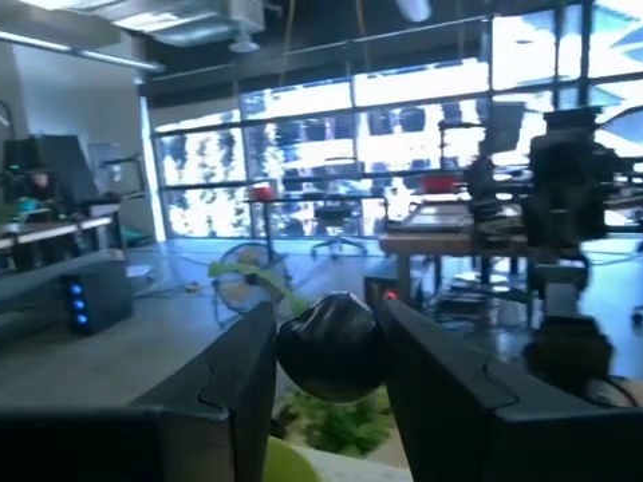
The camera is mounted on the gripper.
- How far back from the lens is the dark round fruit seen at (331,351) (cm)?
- 9.2 cm
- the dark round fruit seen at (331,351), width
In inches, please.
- 0.9 in
